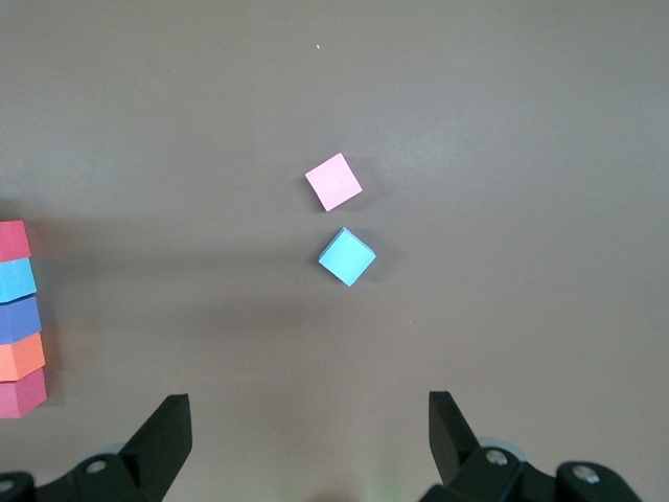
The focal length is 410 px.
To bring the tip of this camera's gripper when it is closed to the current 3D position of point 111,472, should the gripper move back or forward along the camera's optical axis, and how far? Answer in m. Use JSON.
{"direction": "back", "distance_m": 0.063}

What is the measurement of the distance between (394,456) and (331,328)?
256mm

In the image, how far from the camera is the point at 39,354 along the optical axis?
0.673 m

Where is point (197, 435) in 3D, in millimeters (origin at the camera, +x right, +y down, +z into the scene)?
(-244, 319, 701)

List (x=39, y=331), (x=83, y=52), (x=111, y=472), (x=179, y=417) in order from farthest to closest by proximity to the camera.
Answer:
1. (x=39, y=331)
2. (x=83, y=52)
3. (x=179, y=417)
4. (x=111, y=472)

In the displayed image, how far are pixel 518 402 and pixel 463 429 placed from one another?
653mm

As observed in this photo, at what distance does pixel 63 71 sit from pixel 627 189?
0.885m

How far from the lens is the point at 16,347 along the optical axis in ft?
2.054

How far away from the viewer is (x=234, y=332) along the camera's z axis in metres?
0.670

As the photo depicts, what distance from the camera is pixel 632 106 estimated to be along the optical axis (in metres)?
0.601

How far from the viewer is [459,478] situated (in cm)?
10.1

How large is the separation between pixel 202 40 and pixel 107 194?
0.280m

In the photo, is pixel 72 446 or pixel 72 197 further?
pixel 72 446

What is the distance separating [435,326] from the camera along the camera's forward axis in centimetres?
66.2

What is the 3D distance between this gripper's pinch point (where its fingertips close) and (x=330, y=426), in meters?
0.581

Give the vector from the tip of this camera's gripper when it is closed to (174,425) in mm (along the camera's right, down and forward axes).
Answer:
(-43, -3, -31)

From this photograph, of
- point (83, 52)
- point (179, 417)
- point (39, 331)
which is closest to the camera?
point (179, 417)

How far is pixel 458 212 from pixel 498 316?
0.599ft

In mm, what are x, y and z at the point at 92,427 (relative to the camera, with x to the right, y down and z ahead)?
(-429, 306, 703)

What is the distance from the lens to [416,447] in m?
0.697

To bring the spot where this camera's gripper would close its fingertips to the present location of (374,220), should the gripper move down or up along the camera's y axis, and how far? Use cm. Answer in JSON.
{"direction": "up", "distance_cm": 11.1}

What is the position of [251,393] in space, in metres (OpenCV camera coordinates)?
(-0.146, 0.240, 0.687)

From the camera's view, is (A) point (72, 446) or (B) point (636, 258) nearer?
(B) point (636, 258)

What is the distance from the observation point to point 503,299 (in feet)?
2.138

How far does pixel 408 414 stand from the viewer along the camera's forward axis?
0.687 metres

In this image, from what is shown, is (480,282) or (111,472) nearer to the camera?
(111,472)

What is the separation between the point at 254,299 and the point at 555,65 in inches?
22.98
